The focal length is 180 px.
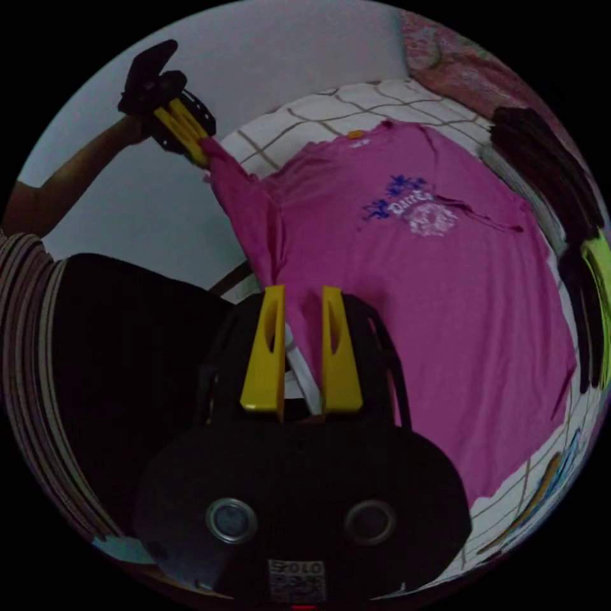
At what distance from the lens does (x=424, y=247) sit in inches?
10.93

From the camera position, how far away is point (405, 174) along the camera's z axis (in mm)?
307

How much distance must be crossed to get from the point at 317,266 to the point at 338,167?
11.33 inches

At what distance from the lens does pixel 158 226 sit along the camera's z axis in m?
0.744

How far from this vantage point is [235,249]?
1.197 metres

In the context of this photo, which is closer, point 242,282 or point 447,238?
point 447,238

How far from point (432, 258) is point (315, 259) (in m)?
0.225

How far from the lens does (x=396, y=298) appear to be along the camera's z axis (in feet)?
0.929

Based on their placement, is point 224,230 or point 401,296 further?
point 224,230

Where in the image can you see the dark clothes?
[547,172]

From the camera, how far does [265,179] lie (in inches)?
16.85

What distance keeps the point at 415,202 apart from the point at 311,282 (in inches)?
11.23

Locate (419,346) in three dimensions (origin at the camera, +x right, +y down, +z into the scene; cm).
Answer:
(19.0, 5.4, 26.2)

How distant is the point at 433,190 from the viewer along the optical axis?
0.281 m

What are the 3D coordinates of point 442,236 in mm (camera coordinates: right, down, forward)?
(264, -150, 267)

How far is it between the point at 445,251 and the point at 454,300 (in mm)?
94

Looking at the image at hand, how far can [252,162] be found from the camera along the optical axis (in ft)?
1.609

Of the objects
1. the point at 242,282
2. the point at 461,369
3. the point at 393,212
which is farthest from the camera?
the point at 242,282
